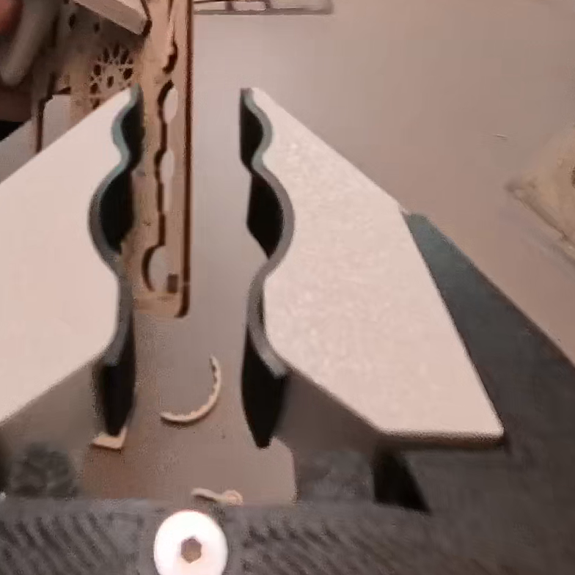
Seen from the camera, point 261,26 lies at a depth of 39.6 centimeters.
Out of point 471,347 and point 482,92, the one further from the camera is point 482,92.
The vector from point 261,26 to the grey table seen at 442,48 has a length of 12.6 centimeters.
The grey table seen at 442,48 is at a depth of 40.2 centimeters.
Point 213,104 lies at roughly 36.1 centimeters from the camera.
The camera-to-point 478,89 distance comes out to 38.9 centimeters.
